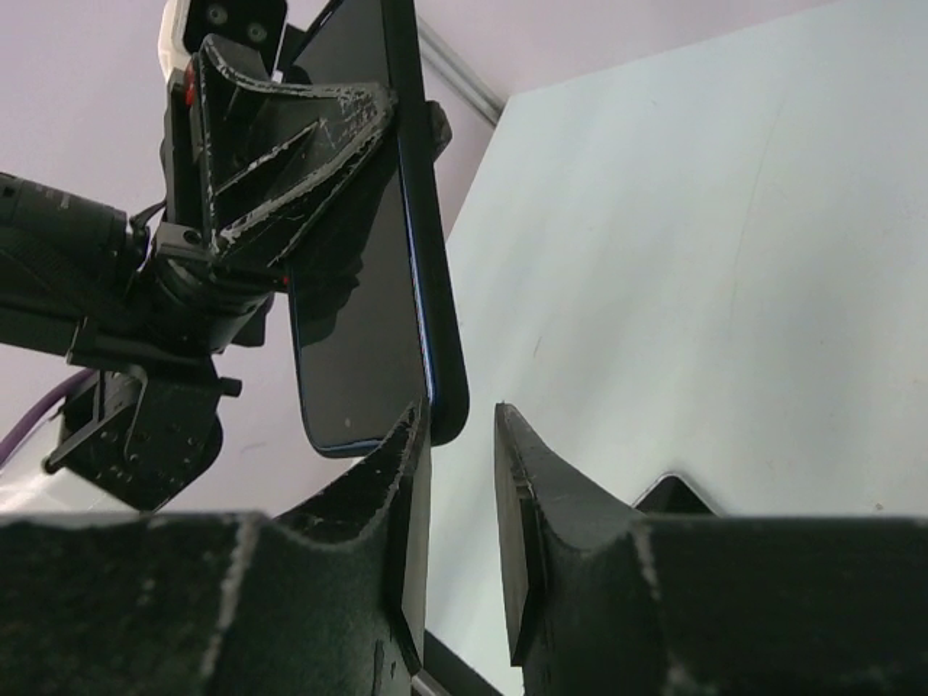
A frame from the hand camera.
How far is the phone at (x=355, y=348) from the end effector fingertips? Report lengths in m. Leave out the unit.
0.046
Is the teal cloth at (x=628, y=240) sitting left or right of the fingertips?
not in frame
